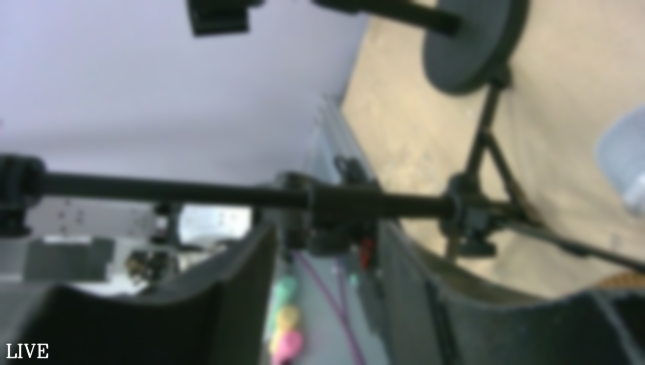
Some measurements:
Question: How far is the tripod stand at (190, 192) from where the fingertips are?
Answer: Around 6.8 cm to the tripod stand at (190, 192).

